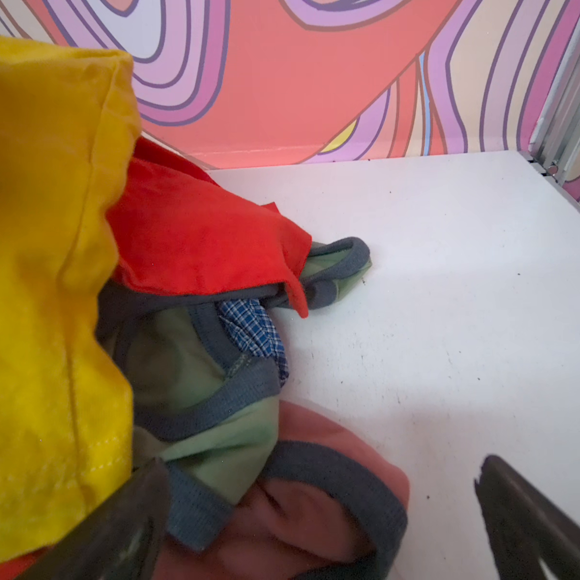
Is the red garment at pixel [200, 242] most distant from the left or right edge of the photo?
right
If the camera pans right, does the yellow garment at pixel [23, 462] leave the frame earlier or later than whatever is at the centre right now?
earlier
